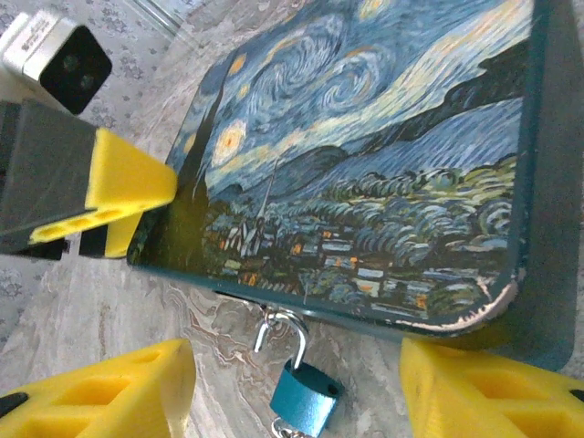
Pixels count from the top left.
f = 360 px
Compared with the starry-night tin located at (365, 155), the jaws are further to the left in the image.
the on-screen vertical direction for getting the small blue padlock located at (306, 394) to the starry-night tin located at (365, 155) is up
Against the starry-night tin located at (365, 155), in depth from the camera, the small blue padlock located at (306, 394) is farther.
